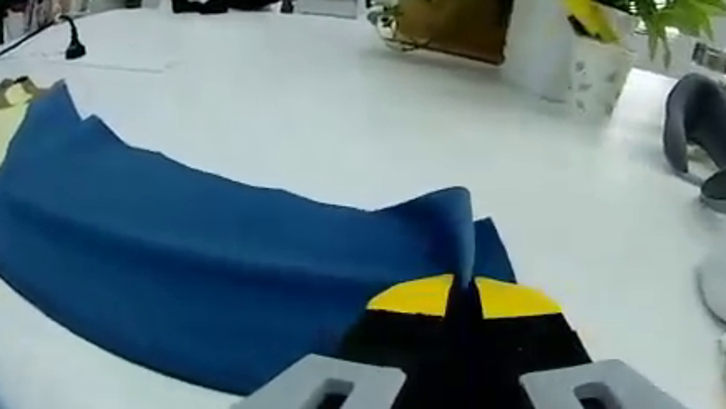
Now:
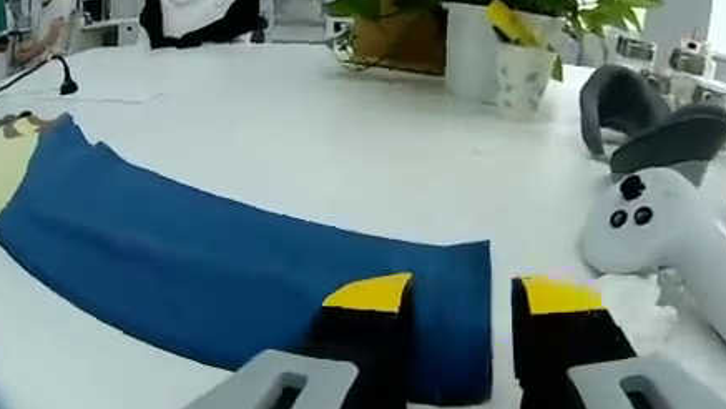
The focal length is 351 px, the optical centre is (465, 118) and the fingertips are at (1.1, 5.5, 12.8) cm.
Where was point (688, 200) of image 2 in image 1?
out of view
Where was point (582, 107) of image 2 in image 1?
[667, 117]
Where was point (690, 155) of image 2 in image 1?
out of view
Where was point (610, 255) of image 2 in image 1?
out of view
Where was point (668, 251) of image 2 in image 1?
out of view
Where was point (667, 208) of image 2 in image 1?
out of view
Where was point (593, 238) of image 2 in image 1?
[719, 282]
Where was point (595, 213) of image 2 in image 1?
[717, 252]
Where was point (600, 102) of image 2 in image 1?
[686, 114]
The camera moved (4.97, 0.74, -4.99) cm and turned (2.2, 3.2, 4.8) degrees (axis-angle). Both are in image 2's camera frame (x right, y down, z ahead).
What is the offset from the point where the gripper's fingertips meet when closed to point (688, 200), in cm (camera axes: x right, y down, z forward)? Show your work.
In image 1: out of view, so can't triangulate
Depth by eye ~ 14.1 cm
Right of the camera ~ 10.8 cm
Down from the camera ~ 4.0 cm
Offset = (right, down, depth) - fingertips = (10.8, 4.0, 14.1) - (1.1, 5.5, 12.8) = (9.7, -1.5, 1.3) cm
Between the fingers? no
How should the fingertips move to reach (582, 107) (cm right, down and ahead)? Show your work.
In image 1: (667, 117)
Lens distortion: too large to triangulate
Depth by eye ~ 34.2 cm
Right of the camera ~ 11.9 cm
Down from the camera ~ -1.1 cm
Offset = (right, down, depth) - fingertips = (11.9, -1.1, 34.2) - (1.1, 5.5, 12.8) = (10.8, -6.6, 21.4) cm
Between the fingers? no
